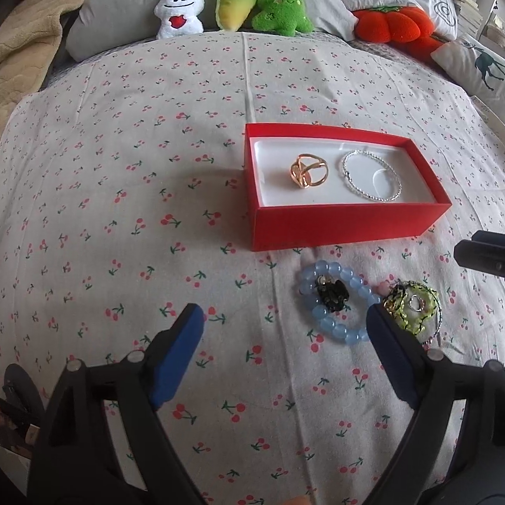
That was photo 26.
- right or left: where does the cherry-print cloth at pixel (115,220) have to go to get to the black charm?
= right
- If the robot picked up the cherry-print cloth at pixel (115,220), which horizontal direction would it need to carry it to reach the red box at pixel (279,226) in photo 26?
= right
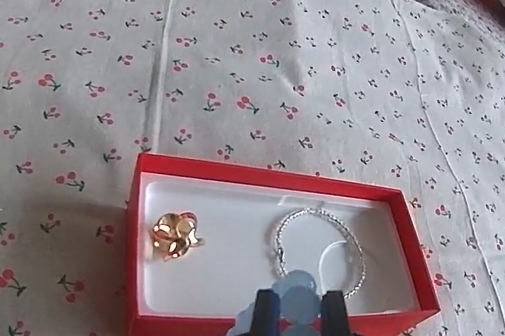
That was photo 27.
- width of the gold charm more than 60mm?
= Nope.
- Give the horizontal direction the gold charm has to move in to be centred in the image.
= right
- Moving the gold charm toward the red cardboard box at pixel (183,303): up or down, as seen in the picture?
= down
